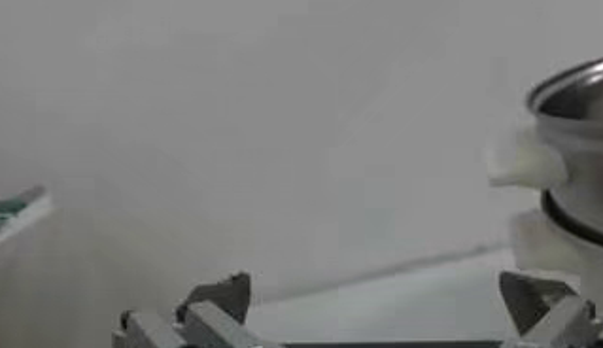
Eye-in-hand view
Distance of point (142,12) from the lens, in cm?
72.0
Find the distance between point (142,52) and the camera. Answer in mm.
733
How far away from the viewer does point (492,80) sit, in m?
0.690
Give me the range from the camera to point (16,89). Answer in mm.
764
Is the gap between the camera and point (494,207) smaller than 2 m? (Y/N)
Y
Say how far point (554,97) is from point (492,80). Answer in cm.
26.7
